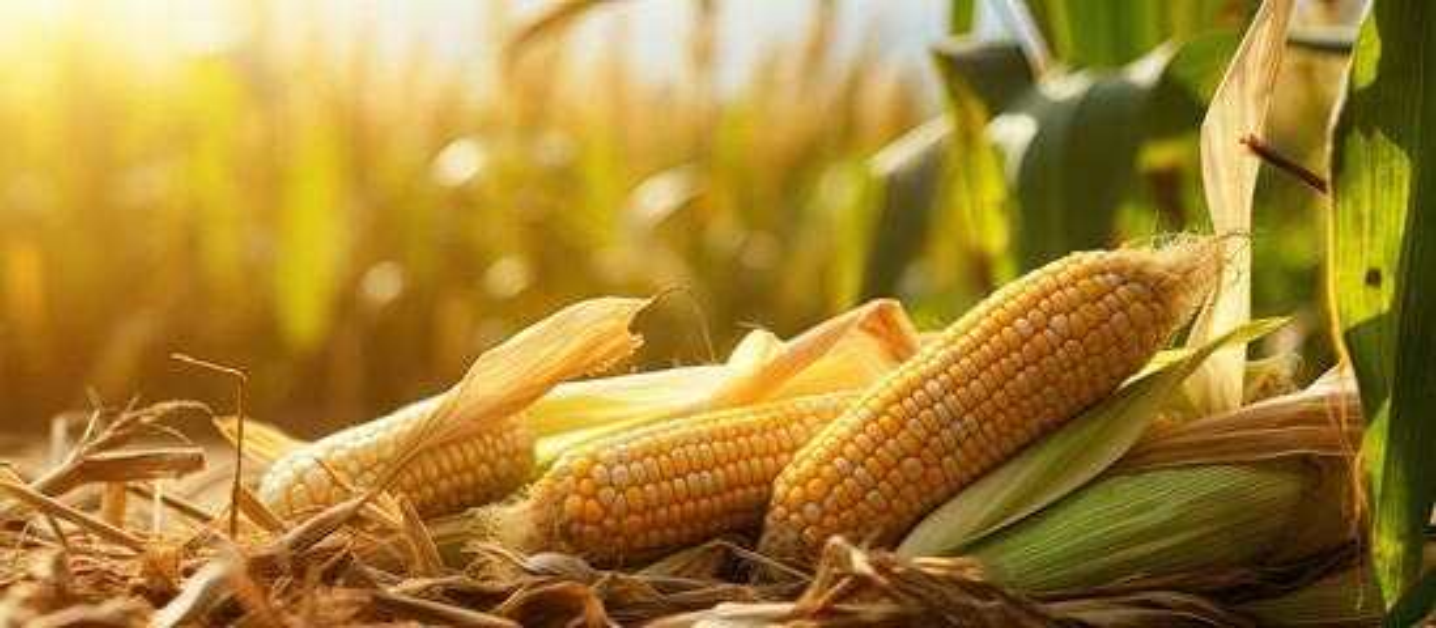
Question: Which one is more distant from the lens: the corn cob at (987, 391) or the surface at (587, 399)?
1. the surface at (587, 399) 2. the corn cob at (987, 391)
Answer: 1

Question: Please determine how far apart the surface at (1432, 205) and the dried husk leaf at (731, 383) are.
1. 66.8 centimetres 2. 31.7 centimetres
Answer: 2

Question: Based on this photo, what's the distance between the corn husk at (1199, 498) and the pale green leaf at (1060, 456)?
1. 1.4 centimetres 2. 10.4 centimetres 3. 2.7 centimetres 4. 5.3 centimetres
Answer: 4

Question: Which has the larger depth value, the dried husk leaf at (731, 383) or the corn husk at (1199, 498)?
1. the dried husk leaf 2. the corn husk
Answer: 1

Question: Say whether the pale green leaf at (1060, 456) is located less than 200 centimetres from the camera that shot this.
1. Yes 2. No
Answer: 1

